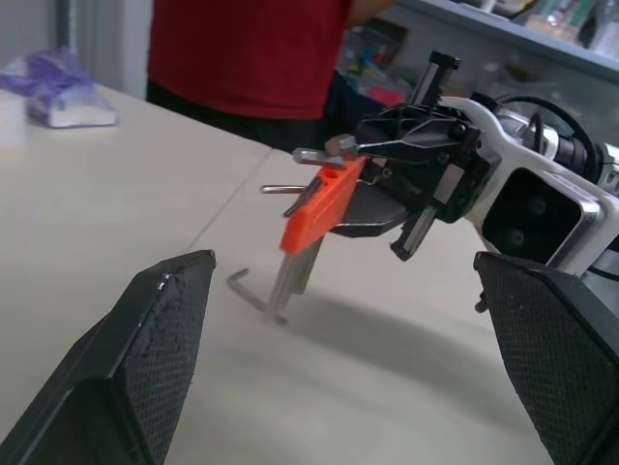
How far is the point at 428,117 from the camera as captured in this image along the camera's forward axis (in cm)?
17.1

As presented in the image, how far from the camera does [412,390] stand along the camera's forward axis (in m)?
0.288

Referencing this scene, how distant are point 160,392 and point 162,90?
0.792m

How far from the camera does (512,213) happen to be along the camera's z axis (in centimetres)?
18.0

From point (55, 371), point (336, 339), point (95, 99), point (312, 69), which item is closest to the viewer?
point (55, 371)

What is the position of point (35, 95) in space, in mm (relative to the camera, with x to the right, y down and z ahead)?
(-329, -166, 447)

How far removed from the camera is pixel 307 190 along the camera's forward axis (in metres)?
0.118

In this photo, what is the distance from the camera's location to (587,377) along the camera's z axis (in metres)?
0.063

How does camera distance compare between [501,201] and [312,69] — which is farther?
[312,69]

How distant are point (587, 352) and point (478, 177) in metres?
0.129

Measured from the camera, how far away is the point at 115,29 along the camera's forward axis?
34.98 inches

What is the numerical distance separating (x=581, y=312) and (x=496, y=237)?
128mm

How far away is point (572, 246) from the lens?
15.7cm

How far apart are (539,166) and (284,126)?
2.247 ft

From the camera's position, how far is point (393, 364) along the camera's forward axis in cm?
30.6

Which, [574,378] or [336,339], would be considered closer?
[574,378]

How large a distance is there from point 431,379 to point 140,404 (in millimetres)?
288

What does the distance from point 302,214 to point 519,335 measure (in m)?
0.061

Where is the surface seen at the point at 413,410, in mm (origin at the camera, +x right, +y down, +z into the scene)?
(74, 126, 272)

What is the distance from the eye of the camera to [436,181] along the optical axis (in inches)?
7.30

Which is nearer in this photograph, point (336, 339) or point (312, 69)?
point (336, 339)

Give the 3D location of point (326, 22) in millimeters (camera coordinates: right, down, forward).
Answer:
(29, -401, 714)

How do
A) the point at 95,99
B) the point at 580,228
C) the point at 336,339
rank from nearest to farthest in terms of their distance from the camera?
the point at 580,228
the point at 336,339
the point at 95,99
